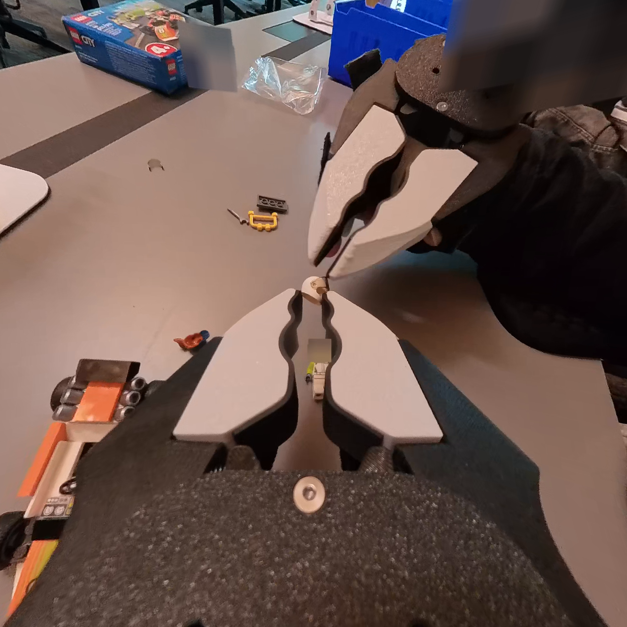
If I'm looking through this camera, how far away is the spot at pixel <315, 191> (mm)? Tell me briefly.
Its depth is about 322 mm.
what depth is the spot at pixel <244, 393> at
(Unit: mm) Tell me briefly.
About 73 mm from the camera.
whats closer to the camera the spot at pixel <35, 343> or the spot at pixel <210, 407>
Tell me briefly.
The spot at pixel <210, 407> is closer.
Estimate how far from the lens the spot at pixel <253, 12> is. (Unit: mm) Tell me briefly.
It's 3030 mm away.
